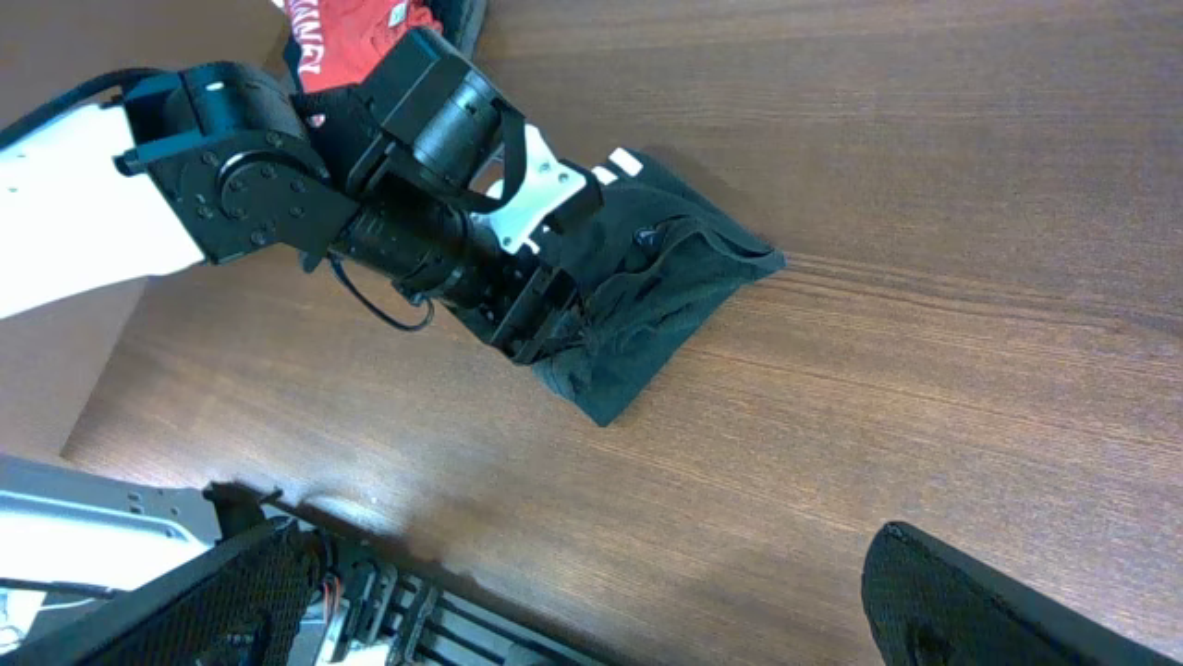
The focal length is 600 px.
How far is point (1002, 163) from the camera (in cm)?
47.6
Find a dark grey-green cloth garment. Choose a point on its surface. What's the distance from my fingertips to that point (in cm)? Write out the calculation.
Where the fingertips would meet: at (584, 551), depth ~ 9.5 cm
Dark grey-green cloth garment: at (692, 252), depth ~ 50.3 cm
Forward = object depth - fingertip depth = 50.3 - 9.5 = 40.8 cm
Right of the fingertips ~ 8.9 cm
Down from the fingertips ~ -10.0 cm
Distance = sqrt(forward**2 + right**2 + down**2) = sqrt(40.8**2 + 8.9**2 + (-10.0)**2) = 42.9 cm
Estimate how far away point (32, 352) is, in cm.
80.1
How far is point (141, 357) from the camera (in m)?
0.847
